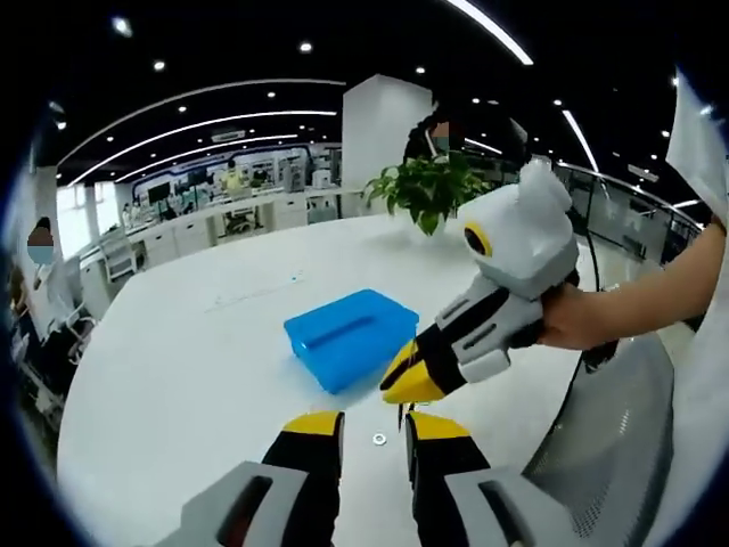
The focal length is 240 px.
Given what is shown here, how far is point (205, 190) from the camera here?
3.75 metres

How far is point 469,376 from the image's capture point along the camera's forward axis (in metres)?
0.14

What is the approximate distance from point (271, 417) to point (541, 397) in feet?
1.20

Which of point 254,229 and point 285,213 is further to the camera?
point 254,229

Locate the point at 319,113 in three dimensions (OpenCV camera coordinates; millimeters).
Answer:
(-1222, -3797, 3890)

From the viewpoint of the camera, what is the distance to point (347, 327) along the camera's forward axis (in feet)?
1.32

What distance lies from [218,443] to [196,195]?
17.926 feet

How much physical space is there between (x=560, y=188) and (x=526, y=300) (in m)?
0.07

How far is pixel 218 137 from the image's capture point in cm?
350.6

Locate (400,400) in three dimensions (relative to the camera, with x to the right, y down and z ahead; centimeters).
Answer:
(1.7, 7.9, 16.6)

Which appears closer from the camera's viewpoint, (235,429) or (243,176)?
(235,429)

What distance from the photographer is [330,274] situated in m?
0.60

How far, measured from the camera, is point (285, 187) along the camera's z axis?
9.494ft

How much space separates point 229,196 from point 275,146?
5.278 feet

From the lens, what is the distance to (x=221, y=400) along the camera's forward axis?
0.25 meters

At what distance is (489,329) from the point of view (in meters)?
0.15

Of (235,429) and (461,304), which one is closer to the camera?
(461,304)

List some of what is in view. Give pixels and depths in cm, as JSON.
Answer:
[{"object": "washer", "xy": [379, 437], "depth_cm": 23.5}]
